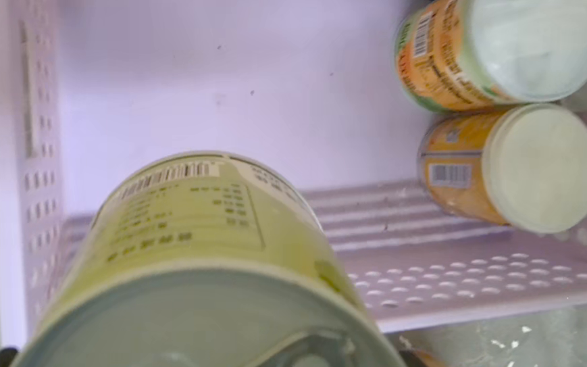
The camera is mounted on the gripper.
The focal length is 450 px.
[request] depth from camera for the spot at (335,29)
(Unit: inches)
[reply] 12.7
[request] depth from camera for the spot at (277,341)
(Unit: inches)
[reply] 3.0
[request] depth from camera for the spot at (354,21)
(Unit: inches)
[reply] 12.9
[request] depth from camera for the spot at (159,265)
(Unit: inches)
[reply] 2.7
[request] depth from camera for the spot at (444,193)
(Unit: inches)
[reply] 13.0
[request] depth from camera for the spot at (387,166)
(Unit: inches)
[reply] 13.4
